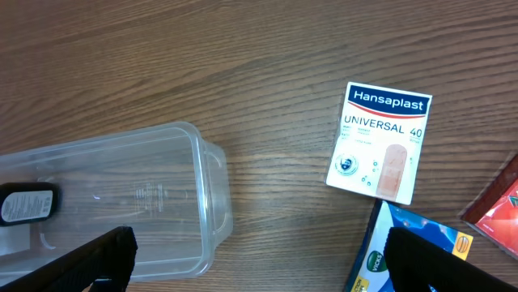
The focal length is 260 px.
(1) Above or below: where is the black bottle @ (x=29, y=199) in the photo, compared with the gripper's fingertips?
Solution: In the photo, the black bottle @ (x=29, y=199) is above the gripper's fingertips.
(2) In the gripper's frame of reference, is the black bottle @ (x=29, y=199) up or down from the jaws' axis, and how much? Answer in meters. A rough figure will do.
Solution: It's 0.12 m down in the gripper's frame.
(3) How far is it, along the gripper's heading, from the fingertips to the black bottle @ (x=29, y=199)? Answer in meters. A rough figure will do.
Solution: The black bottle @ (x=29, y=199) is 0.19 m ahead.
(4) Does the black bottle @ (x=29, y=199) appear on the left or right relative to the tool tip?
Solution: Left for the black bottle @ (x=29, y=199).
